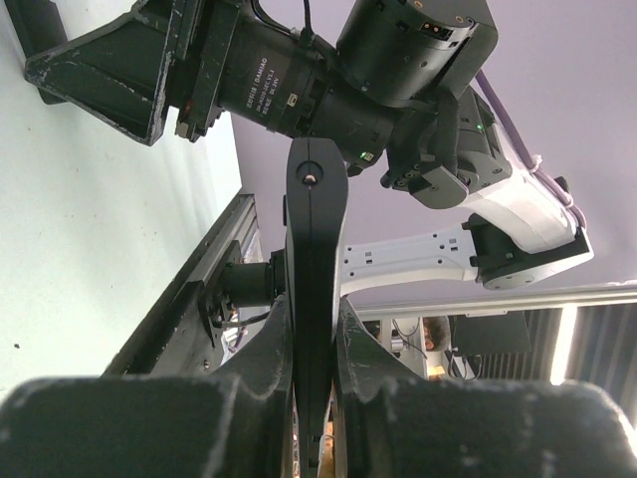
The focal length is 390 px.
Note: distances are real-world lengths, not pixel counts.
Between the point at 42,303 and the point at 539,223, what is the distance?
40.7 cm

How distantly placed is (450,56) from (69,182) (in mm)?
241

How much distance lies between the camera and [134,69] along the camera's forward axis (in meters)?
0.209

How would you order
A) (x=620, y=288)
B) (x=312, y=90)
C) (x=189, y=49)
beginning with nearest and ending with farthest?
(x=189, y=49) → (x=312, y=90) → (x=620, y=288)

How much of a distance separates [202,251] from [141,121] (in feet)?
1.090

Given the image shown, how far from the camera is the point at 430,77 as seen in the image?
0.209 metres

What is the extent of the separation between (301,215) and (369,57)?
0.478ft

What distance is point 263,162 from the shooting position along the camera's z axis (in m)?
0.812

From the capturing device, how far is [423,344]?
1.100 metres

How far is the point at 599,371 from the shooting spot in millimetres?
2742

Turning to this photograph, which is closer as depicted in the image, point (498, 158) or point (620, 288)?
point (498, 158)

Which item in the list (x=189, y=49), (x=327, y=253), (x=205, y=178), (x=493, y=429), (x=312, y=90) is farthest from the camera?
(x=205, y=178)

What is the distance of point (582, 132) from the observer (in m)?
0.775

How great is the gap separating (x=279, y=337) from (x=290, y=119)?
163mm

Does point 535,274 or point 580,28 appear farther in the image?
point 580,28

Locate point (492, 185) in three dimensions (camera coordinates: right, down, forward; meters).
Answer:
(0.135, -0.045, 0.307)

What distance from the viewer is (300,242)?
8.3 cm

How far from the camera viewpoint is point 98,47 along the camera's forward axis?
20.5cm

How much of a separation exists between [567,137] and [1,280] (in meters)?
0.912

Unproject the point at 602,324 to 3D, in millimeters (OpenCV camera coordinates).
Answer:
(1975, 576, 2707)

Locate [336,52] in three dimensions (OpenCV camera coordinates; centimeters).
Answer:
(0.8, -10.3, 21.0)

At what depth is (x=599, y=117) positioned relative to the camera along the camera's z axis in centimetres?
76.1

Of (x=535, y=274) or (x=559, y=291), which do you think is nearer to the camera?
(x=535, y=274)
